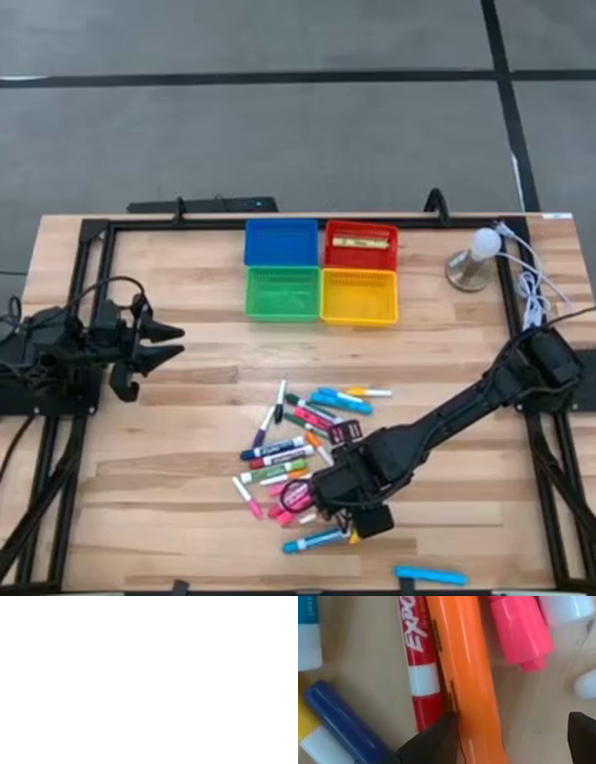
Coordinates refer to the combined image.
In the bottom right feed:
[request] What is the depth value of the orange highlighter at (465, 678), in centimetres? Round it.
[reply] 11 cm
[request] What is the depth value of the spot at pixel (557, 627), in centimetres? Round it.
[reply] 11 cm
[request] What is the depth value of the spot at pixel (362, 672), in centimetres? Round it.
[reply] 12 cm
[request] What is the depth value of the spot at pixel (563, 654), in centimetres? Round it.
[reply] 12 cm
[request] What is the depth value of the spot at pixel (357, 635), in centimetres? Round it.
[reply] 12 cm
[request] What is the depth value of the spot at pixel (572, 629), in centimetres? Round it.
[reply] 11 cm
